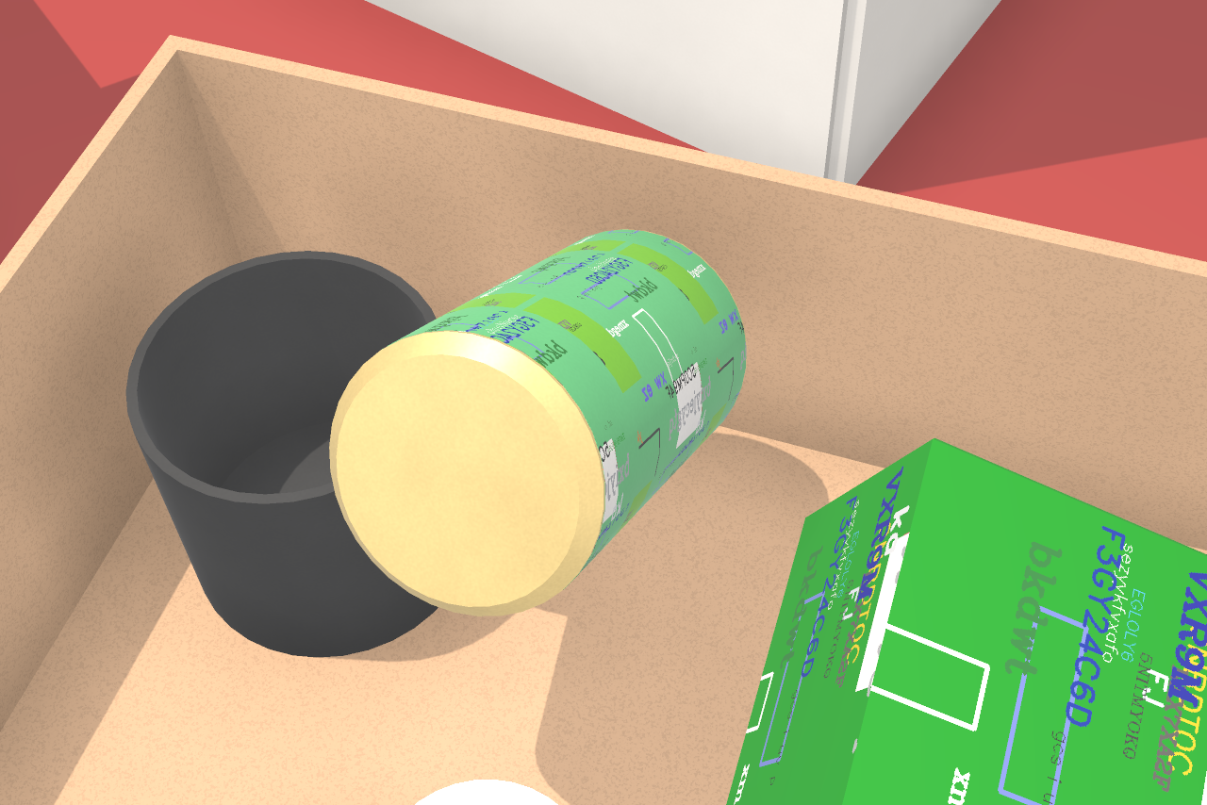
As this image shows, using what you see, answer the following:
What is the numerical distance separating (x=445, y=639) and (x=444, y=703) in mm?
21

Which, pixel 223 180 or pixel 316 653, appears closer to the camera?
pixel 316 653

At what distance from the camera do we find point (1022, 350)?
1.510 feet

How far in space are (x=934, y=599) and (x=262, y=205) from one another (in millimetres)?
279

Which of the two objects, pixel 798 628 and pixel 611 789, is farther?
pixel 611 789

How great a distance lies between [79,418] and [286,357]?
65mm

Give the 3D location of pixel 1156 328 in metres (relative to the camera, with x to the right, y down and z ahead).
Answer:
(0.147, -0.020, 0.436)

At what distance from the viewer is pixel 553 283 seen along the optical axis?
0.39 metres

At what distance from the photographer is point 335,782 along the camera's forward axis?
1.529 ft

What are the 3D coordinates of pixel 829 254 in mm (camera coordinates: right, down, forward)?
(63, -41, 456)

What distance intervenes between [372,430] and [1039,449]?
0.23 m

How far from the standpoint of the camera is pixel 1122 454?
1.579 feet

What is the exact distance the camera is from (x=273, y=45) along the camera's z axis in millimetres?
659

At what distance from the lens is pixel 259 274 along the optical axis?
0.48 meters

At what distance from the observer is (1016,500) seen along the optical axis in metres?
0.35

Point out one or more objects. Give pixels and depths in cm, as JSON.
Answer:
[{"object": "mug", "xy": [266, 429], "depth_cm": 52.8}]

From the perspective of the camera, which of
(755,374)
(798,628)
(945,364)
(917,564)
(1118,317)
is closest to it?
(917,564)

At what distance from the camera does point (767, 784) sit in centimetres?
35.9
